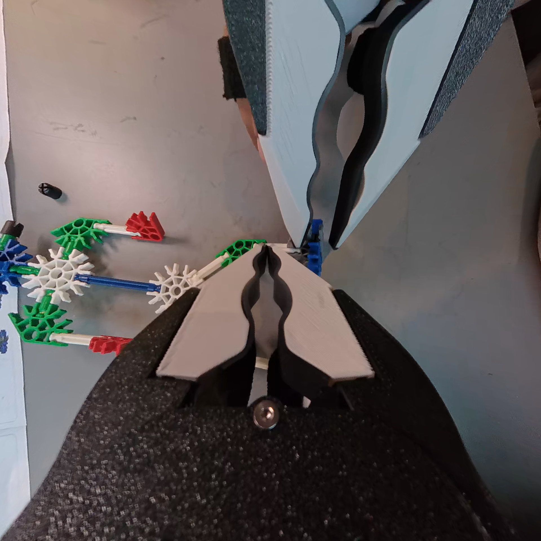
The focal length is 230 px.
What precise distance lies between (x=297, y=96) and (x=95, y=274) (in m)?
0.174

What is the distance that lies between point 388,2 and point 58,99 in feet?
0.753

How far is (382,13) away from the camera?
9.1 cm

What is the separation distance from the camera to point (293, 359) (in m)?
0.070

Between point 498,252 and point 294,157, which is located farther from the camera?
point 498,252

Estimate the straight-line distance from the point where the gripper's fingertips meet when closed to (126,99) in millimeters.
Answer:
165

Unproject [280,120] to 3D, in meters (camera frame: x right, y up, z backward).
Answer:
(0.004, 0.059, -0.089)

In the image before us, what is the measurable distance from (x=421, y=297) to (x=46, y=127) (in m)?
0.311

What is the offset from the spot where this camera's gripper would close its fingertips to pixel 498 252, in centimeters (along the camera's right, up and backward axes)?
(16.9, -0.1, -1.6)

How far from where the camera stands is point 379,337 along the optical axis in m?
0.076

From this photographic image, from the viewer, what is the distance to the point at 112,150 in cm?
17.4

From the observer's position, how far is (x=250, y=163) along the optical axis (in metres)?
0.174

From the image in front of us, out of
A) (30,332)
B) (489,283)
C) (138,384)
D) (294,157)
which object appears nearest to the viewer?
(138,384)

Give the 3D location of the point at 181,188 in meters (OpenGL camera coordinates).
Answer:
(-0.067, 0.062, -0.172)

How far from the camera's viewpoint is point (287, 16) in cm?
7.1

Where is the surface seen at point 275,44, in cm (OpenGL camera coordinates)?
(0.2, 7.5, -7.5)

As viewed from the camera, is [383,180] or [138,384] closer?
[138,384]

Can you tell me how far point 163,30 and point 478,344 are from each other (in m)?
0.340

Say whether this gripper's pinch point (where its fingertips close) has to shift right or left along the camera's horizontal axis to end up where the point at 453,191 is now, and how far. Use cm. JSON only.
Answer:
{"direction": "right", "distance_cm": 14.0}

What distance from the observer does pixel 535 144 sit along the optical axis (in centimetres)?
17.6

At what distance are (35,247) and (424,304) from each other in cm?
28.8

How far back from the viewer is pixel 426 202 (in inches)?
6.78

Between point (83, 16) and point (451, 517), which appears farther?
point (83, 16)

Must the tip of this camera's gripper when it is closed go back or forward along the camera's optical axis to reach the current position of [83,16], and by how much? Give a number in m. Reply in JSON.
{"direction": "forward", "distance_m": 0.029}

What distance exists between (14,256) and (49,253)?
0.062ft

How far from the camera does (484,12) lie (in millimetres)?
75

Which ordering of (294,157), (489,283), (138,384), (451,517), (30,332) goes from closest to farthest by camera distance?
1. (451,517)
2. (138,384)
3. (294,157)
4. (30,332)
5. (489,283)
